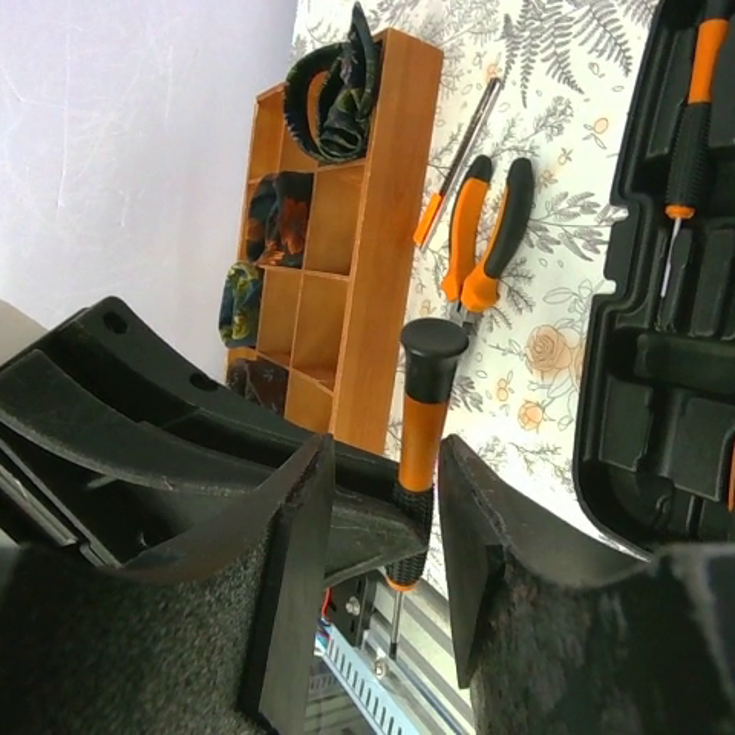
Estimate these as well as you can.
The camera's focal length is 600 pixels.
<question>Would the fat orange handle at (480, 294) have to move leftward in the picture to reach its centre?</question>
<answer>Yes</answer>
<question>Which way should the wrist camera pan, right or left, to push the fat orange handle out of the image soonest?</question>
<answer>Left</answer>
